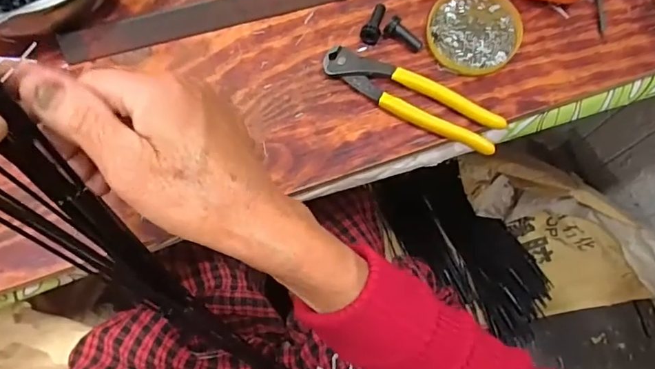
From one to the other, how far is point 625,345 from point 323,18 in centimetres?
103.8

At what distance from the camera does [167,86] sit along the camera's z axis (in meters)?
0.225

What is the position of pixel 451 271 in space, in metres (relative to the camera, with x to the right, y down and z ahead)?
(0.294, 0.208, 1.139)

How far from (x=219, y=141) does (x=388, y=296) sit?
4.33 inches

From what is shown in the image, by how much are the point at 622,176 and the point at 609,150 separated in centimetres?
6.7

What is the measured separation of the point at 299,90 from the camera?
0.444 metres

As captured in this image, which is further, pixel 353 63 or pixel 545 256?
pixel 545 256

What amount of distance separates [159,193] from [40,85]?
0.230 ft

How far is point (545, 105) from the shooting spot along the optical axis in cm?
44.2

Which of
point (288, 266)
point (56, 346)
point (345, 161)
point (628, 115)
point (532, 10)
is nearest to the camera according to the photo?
point (288, 266)

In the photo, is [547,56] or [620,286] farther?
[620,286]

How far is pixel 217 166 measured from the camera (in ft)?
0.723

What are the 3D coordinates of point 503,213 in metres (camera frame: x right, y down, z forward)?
(0.419, 0.071, 1.154)

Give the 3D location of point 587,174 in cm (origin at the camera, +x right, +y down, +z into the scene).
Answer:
(65.1, -2.2, 121.8)

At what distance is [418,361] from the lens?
25.0 cm

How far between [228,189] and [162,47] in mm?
287

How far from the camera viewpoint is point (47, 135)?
0.244 m

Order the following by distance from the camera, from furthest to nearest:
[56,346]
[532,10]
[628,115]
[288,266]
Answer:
[628,115] > [56,346] > [532,10] > [288,266]

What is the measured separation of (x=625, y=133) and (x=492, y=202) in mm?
322

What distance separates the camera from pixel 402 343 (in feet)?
0.805

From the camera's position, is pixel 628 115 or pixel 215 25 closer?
pixel 215 25

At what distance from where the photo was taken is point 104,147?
218mm

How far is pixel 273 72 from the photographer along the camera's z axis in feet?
1.472
